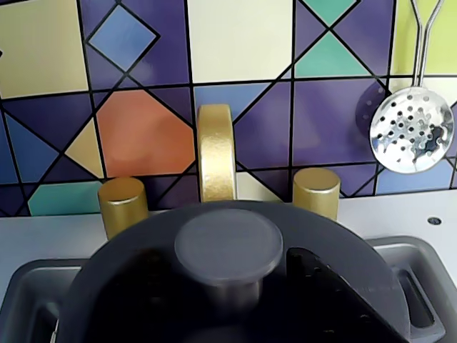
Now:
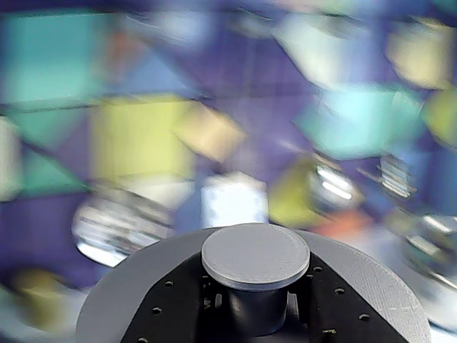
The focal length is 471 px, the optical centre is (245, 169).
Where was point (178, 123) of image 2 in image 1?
out of view
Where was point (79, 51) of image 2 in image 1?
out of view
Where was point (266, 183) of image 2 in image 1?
out of view
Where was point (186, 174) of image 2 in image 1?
out of view
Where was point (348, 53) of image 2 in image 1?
out of view
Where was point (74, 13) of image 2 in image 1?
out of view
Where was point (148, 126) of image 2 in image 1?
out of view
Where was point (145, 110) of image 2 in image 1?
out of view
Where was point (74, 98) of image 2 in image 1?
out of view
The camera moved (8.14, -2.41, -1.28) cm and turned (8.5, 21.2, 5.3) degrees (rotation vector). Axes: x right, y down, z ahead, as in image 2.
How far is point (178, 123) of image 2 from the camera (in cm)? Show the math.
In image 1: out of view, so can't triangulate
Depth: about 32.7 cm
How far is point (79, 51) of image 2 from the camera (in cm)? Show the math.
In image 1: out of view, so can't triangulate
Depth: about 28.3 cm
